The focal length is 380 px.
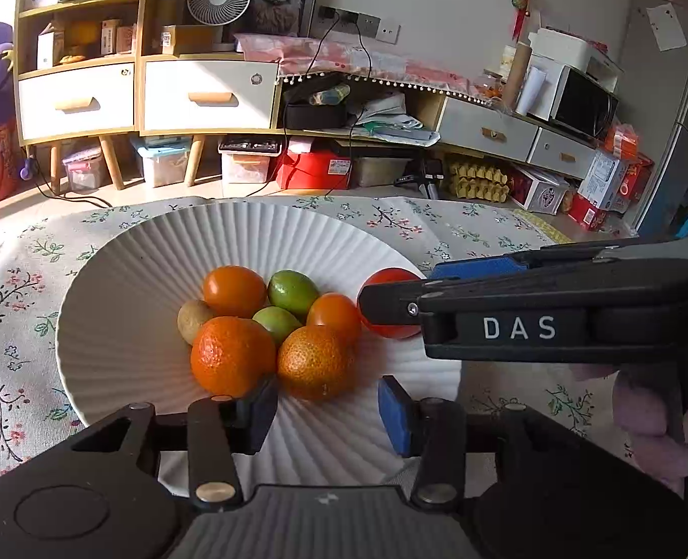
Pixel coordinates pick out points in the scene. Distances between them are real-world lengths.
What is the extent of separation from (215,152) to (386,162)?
550 millimetres

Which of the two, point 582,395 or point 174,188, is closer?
point 582,395

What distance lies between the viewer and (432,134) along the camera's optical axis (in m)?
1.111

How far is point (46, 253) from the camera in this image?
0.226m

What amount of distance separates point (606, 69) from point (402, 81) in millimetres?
980

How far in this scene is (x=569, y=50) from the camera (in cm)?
105.6

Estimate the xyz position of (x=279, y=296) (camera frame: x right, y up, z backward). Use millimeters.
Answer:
(-36, -10, -208)

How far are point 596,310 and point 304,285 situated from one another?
163 millimetres

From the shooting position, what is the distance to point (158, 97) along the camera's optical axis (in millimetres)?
814

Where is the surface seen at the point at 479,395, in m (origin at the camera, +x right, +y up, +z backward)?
(0.082, -0.069, -0.209)

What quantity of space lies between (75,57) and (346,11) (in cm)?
84.8

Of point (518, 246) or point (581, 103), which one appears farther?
point (581, 103)

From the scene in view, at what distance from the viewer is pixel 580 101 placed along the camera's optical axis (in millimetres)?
1170

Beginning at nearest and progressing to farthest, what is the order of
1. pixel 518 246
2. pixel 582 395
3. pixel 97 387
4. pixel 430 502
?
pixel 430 502 < pixel 97 387 < pixel 582 395 < pixel 518 246

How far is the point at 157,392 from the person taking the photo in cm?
14.8

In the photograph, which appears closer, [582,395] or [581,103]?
[582,395]

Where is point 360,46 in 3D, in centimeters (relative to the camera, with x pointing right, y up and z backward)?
(5.8, 71.5, -99.4)

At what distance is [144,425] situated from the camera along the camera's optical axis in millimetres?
77

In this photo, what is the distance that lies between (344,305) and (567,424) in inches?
6.33

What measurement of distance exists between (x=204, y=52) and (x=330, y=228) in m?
0.879

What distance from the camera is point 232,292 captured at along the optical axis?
0.195 meters

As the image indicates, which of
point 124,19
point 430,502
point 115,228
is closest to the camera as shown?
point 430,502

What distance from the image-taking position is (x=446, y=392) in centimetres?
16.2
